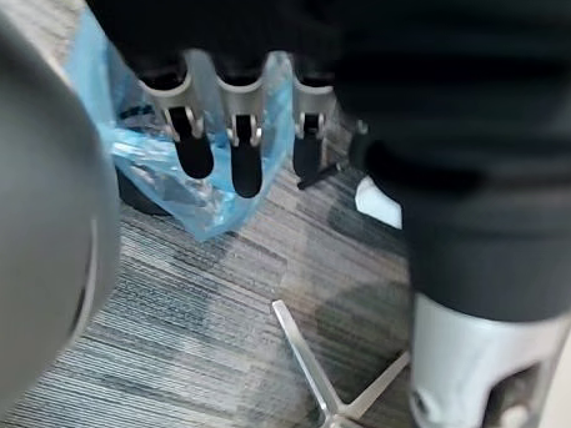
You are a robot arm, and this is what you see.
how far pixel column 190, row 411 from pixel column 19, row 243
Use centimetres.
52.4 cm
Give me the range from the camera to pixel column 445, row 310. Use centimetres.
7.0 cm
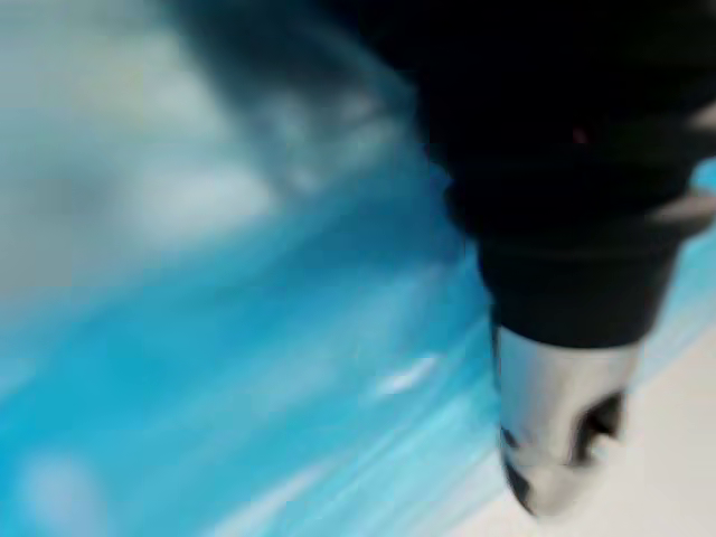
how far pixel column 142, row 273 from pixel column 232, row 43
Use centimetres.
6.9 cm
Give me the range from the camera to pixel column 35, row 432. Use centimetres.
12.7 cm
